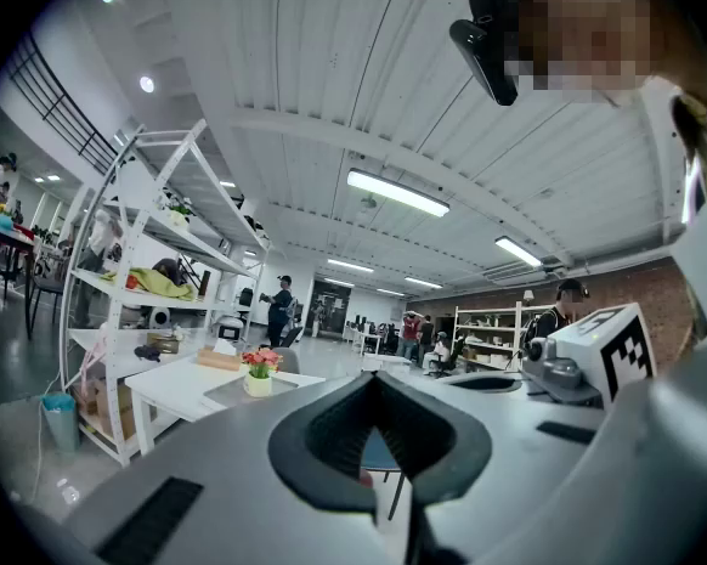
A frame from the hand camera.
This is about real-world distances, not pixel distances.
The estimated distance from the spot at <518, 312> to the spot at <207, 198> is 5.06m.
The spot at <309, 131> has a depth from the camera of 1.45m.
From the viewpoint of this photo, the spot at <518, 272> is 3.08m away.
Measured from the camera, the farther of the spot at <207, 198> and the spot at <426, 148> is the spot at <426, 148>.
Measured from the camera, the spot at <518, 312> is 2.90m away.
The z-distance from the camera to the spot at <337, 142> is 1.50m.
